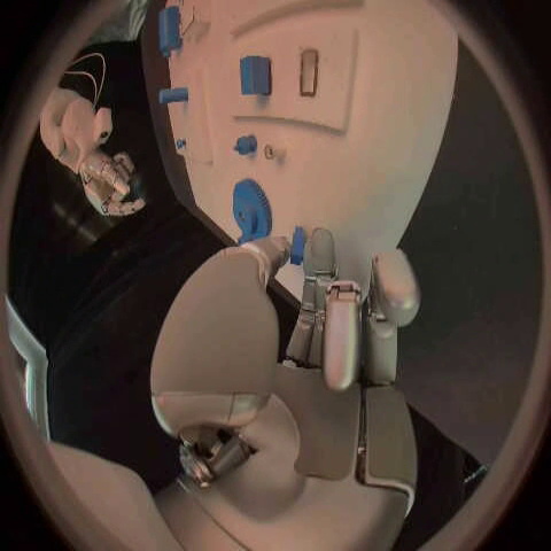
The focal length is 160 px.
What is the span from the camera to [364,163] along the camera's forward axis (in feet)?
0.238

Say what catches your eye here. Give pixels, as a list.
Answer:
- small blue peg (297, 243)

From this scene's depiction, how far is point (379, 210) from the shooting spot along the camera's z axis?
0.262 ft

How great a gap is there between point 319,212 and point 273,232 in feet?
0.194

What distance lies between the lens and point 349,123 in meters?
0.065

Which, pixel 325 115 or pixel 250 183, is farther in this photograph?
pixel 250 183

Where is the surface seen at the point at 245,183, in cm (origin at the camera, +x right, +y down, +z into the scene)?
(-3.2, -7.4, 14.2)

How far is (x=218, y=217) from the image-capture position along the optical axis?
0.802 feet

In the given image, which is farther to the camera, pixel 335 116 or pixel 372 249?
pixel 372 249

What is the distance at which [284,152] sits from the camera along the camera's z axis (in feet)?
0.336

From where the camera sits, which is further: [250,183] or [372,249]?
[250,183]

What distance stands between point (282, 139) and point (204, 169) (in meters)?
0.157

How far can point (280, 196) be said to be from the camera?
130mm

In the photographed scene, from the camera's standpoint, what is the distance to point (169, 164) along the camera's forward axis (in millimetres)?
323

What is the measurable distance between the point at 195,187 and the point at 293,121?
242mm

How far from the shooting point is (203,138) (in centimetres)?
15.6

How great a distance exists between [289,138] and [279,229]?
2.82 inches

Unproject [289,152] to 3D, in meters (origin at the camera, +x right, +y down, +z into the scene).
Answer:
(0.010, -0.074, 0.101)
